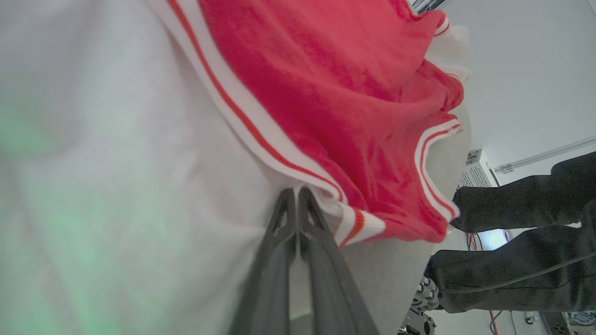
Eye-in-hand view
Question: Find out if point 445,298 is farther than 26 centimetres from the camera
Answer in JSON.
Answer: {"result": true}

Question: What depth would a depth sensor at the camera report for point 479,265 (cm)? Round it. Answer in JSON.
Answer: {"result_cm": 51}

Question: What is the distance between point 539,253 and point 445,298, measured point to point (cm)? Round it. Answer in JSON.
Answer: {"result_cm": 22}

